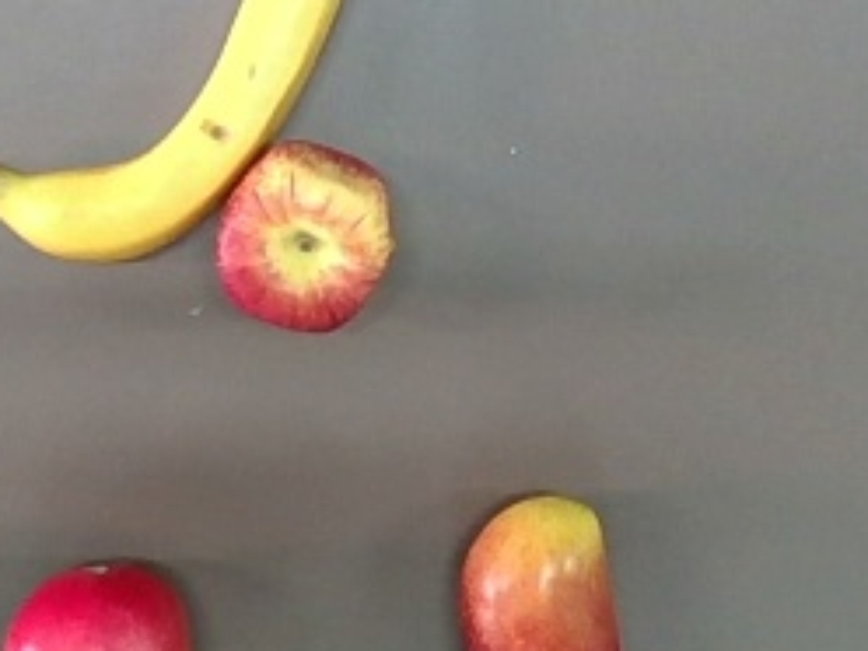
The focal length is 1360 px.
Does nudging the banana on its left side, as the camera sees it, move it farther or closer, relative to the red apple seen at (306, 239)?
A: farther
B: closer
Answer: B
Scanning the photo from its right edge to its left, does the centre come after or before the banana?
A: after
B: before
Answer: B
